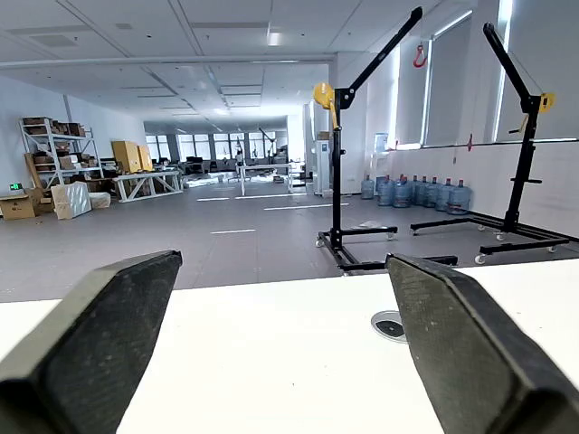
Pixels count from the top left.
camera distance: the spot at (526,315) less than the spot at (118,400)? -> Nope.
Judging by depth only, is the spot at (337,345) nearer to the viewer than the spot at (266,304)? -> Yep.
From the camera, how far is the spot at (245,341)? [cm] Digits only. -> 29.2
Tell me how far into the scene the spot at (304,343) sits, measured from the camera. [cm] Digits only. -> 28.4
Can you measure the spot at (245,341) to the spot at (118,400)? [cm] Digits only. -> 24.1
